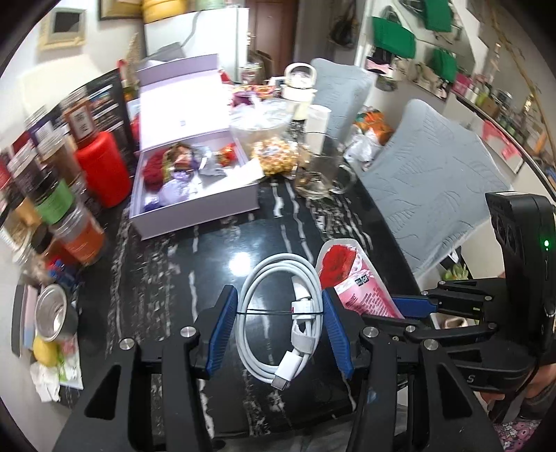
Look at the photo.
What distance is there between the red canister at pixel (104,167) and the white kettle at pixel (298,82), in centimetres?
56.2 centimetres
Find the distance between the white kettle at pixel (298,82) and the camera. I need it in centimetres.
The depth is 52.0 centimetres.
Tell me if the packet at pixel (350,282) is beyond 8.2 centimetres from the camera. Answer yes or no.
yes
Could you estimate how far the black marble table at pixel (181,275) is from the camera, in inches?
Around 11.8 inches.
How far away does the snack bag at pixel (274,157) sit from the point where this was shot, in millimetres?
I'd estimate 417 millimetres.
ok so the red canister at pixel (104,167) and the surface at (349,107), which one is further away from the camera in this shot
The surface at (349,107), it's more distant.
